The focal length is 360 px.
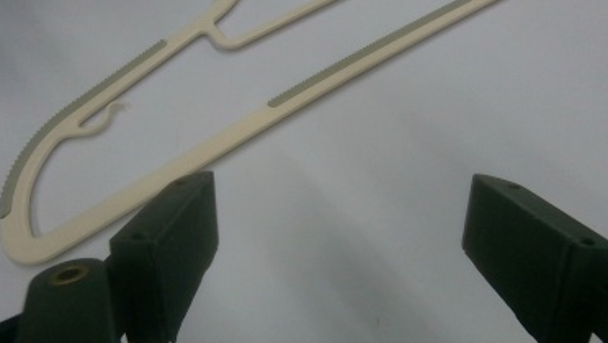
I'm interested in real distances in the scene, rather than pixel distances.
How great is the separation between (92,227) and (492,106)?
0.687 feet

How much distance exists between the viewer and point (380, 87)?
0.643 feet

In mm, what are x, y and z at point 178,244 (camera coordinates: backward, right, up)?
(-75, -26, -15)

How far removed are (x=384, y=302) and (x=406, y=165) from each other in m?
0.066

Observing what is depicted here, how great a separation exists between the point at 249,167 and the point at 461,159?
107mm

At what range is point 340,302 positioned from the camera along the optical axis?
0.150 metres

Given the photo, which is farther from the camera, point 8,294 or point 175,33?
point 175,33

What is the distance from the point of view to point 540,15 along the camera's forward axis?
0.220 meters

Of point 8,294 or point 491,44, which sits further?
point 491,44

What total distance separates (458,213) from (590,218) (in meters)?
0.063

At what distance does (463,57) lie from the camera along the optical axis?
8.07 inches

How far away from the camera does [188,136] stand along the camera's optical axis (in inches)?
7.21

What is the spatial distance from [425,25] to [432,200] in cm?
11.4

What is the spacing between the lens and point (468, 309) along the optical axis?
0.486 feet

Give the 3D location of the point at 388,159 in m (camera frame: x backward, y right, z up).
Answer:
(-0.178, 0.042, 0.006)

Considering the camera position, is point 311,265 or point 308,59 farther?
point 308,59

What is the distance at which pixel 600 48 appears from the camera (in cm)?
20.9

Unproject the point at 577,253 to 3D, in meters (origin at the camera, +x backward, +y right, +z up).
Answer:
(-0.064, 0.050, -0.015)

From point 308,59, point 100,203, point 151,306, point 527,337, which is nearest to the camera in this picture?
point 151,306

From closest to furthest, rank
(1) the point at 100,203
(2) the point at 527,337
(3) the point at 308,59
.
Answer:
(2) the point at 527,337 → (1) the point at 100,203 → (3) the point at 308,59

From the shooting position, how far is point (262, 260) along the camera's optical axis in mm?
157

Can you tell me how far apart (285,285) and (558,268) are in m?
0.107

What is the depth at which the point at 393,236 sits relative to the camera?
162mm
